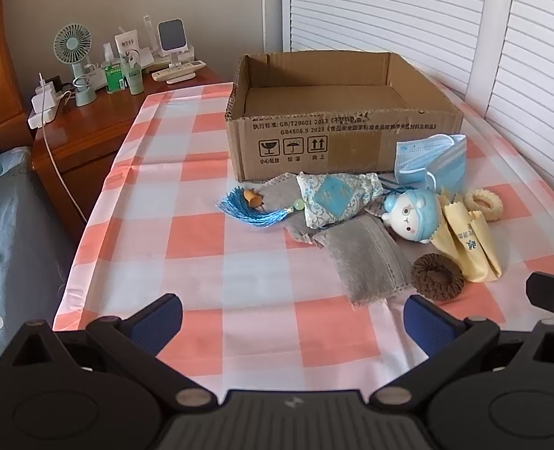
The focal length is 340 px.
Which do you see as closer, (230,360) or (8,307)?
(230,360)

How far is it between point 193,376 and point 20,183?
0.596m

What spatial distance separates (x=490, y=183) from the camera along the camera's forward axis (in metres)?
0.343

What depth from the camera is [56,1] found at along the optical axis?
644mm

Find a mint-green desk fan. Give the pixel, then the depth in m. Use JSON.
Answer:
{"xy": [74, 48], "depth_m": 0.631}

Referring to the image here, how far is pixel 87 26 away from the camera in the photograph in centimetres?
74.7

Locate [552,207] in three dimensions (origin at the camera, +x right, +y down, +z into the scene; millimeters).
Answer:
(326, -19, 306)

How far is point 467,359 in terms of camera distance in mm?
65

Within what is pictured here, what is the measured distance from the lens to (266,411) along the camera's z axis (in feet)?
0.181

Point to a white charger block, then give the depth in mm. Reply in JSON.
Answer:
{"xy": [46, 97], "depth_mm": 634}

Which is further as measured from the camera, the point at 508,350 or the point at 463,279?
the point at 463,279

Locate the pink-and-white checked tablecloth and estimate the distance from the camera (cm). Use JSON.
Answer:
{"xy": [215, 257], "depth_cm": 29.6}

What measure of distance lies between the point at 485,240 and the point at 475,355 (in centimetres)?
22.3

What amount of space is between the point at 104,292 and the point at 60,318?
5.1cm

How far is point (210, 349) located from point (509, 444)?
0.715ft

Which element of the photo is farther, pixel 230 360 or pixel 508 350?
pixel 230 360

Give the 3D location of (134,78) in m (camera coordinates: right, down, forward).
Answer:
(-0.335, -0.338, 0.692)

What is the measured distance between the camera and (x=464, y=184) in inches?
13.60

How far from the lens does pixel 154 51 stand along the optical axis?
33.04 inches

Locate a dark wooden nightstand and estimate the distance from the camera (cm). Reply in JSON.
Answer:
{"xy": [83, 134], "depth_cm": 59.9}

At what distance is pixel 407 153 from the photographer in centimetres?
33.3

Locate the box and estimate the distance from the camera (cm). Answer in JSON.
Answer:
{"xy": [344, 114], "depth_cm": 31.1}
